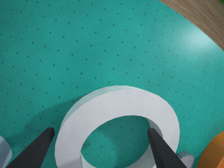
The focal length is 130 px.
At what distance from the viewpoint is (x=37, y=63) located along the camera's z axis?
100 mm

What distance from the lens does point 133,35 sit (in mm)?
117

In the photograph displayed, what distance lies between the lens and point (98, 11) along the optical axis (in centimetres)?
10.7

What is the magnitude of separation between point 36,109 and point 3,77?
4.4cm

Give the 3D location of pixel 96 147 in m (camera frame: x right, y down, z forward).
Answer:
(-0.015, 0.062, 0.120)

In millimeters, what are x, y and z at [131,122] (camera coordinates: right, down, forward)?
(19, 38, 125)

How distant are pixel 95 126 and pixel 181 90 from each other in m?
0.103

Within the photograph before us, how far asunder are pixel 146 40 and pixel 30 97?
11.8 centimetres

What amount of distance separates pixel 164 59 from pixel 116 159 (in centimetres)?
11.6

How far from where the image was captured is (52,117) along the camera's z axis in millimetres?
107

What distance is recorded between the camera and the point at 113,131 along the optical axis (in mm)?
122

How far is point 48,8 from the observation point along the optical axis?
0.096 m

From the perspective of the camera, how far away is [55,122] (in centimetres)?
10.8

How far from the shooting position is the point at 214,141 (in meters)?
0.162

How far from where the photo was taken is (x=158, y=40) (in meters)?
0.123

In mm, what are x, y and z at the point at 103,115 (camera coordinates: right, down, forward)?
(-6, 23, 93)

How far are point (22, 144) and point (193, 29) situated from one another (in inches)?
9.11
